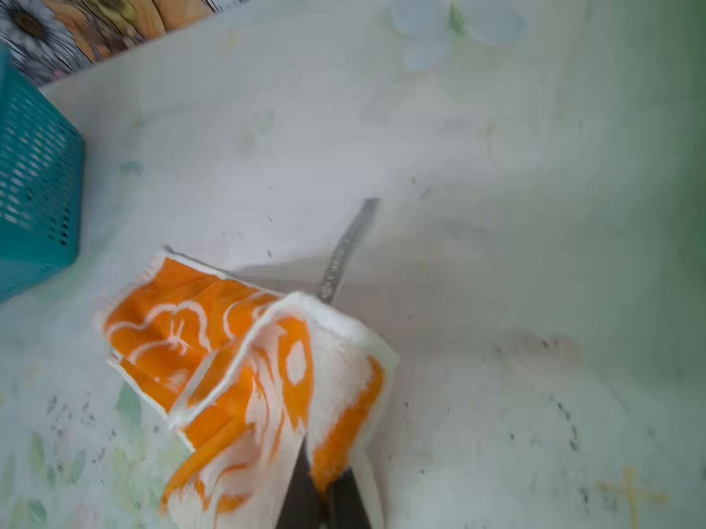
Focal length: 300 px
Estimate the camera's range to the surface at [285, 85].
30.1 cm
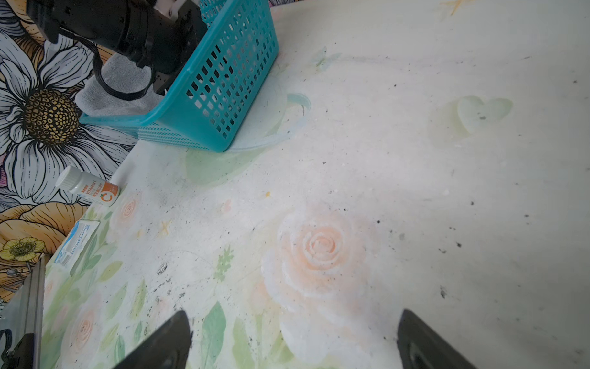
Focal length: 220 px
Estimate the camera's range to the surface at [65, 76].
44.7 cm
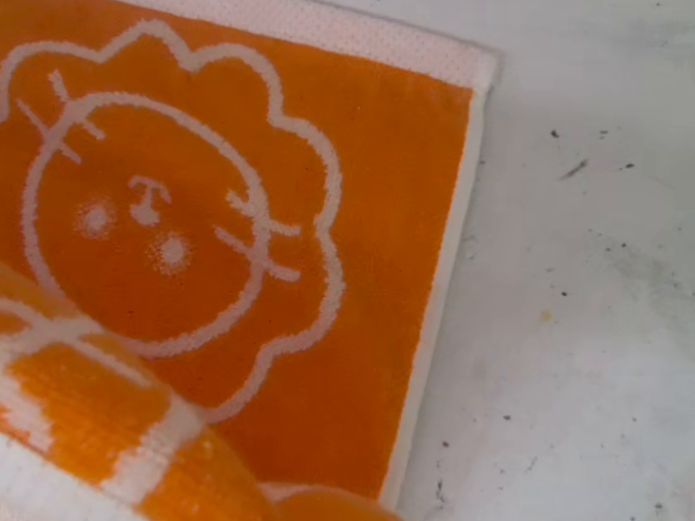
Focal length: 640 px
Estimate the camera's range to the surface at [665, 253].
22.5 cm
